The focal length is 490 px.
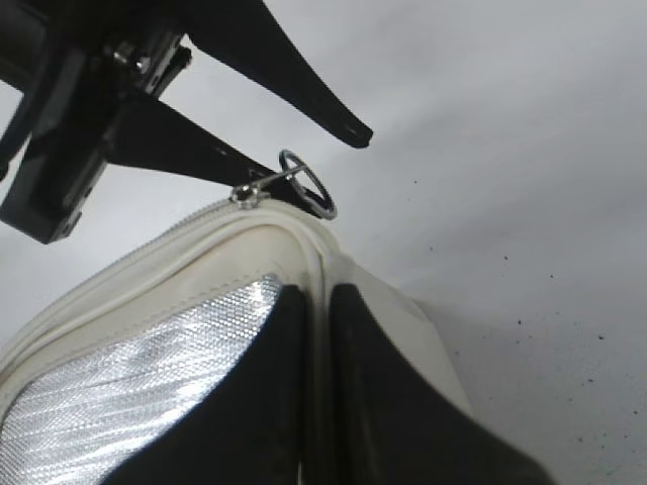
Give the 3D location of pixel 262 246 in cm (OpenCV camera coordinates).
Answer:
(-1.5, 0.5, 11.9)

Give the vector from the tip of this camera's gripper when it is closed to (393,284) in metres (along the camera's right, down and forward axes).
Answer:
(0.034, 0.004, 0.120)

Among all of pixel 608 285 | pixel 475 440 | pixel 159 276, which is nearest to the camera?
pixel 475 440

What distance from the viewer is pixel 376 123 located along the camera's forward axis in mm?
275

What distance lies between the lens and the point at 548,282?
0.212 m

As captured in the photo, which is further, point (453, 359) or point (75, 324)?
point (453, 359)

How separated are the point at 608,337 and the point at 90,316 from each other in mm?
186

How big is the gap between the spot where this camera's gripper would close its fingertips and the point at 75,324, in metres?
0.070

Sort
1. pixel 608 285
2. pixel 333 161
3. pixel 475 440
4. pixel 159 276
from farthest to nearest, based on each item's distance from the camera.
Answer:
1. pixel 333 161
2. pixel 608 285
3. pixel 159 276
4. pixel 475 440

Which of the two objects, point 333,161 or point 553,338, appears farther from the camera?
point 333,161

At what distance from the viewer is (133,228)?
1.151ft

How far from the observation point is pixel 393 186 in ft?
0.846

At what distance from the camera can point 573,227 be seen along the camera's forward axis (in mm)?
214

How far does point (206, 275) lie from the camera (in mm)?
124

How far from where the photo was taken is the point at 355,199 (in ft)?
0.872

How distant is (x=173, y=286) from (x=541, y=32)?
21.9 centimetres

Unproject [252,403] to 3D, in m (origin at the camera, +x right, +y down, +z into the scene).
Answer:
(-0.011, 0.026, 0.073)

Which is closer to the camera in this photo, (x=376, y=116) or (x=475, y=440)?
(x=475, y=440)

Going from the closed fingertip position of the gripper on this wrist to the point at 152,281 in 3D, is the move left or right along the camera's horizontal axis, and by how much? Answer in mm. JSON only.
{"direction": "left", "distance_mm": 44}

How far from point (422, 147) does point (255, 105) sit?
12.4 cm

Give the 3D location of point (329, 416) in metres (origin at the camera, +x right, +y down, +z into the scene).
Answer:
(0.001, 0.035, 0.090)

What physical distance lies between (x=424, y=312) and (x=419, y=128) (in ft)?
0.318

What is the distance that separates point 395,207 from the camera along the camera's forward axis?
25.4 cm

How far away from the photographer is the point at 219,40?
6.37 inches

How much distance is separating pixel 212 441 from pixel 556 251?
0.189 m

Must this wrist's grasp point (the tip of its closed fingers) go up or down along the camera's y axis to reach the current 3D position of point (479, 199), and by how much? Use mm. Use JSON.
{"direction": "up", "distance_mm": 37}

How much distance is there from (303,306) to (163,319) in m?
0.043
